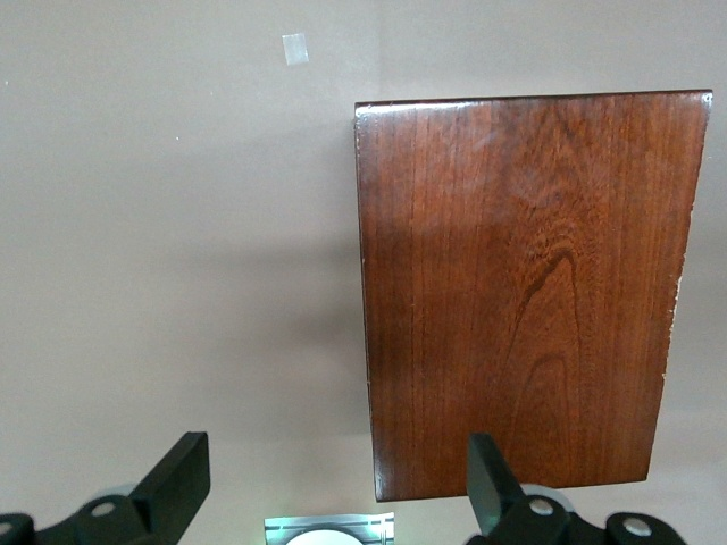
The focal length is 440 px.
### Compare the surface at (70, 388) with the surface at (551, 309): which one is closer to the camera?
a. the surface at (70, 388)
b. the surface at (551, 309)
b

### Is the surface at (512, 27) nearer to the point the photo was taken from than the surface at (373, 182)?
a. Yes
b. No
b

### Let me know the depth of the surface at (607, 152).
a. 36.2 inches
b. 12.6 inches
c. 21.3 inches
b

### Give the 3D distance separating the surface at (373, 182) and the surface at (372, 320).
a. 7.4 inches
b. 1.4 inches
c. 4.2 inches
d. 2.4 inches
c

### Which lies at a shorter distance from the camera: the surface at (372, 320) or the surface at (423, 508)?
a. the surface at (423, 508)
b. the surface at (372, 320)
b

### How much distance lies between the surface at (607, 152) and the surface at (70, 388), point to point?
a. 26.4 inches
b. 17.4 inches
a

